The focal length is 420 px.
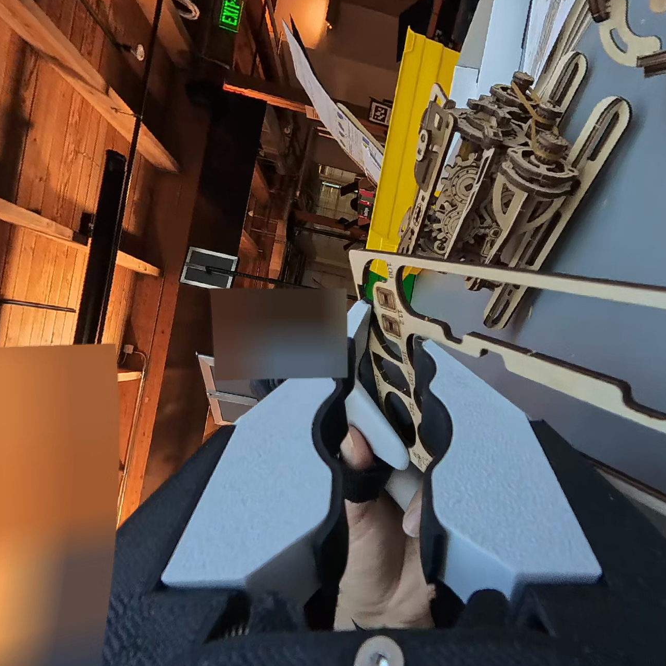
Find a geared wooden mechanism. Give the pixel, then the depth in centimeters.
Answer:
(498,188), 19.4 centimeters

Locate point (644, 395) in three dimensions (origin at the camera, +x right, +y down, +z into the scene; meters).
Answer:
(0.108, 0.022, 0.128)

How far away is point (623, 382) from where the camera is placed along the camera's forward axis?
0.261 ft

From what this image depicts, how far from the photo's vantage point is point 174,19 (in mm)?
4763

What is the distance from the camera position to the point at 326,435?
98 mm

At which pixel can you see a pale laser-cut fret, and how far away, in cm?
(582, 380), 8.5 cm

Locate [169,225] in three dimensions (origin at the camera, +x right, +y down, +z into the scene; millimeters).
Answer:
(-1875, -1223, 5465)

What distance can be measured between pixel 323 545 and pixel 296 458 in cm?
2.0

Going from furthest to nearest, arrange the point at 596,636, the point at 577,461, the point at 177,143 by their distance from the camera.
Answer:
1. the point at 177,143
2. the point at 577,461
3. the point at 596,636

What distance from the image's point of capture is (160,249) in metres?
5.45

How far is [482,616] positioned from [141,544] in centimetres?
5.5

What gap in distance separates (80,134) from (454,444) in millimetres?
4900

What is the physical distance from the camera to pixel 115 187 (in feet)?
13.26

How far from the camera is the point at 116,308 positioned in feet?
16.77

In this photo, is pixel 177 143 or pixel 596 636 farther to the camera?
pixel 177 143

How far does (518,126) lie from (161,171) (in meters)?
5.90

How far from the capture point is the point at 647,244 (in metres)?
0.15

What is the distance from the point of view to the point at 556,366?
91mm
